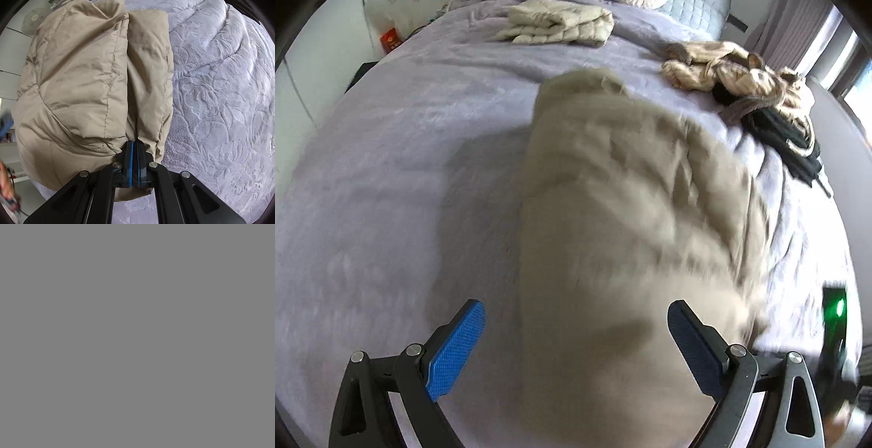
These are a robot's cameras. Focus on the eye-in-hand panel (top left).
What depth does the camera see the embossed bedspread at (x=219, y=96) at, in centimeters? The embossed bedspread at (x=219, y=96) sits about 8.5 centimeters away.
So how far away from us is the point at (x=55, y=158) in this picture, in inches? 3.1 inches or so.
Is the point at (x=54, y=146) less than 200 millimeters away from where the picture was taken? Yes
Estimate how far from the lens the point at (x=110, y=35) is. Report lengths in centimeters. It's about 7.3 centimeters away.
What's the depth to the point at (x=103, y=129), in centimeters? Around 8.3 centimeters.
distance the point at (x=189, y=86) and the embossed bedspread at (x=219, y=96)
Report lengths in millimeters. They're about 38 millimeters apart.
